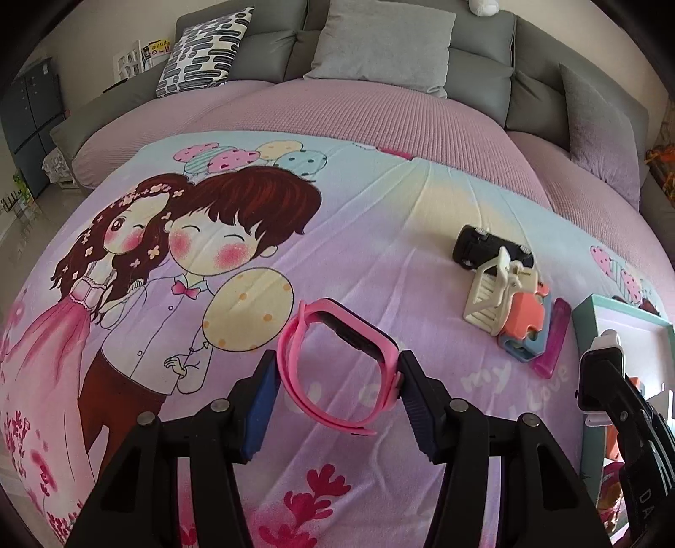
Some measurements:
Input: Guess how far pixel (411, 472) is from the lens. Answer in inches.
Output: 4.4 inches
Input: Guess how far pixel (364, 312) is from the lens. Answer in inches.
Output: 6.5 inches
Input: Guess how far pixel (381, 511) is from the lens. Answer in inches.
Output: 3.9 inches
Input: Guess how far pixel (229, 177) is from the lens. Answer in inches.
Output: 9.4 inches
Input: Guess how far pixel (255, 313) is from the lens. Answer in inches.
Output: 6.5 inches
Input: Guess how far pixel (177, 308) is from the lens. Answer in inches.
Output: 6.5 inches
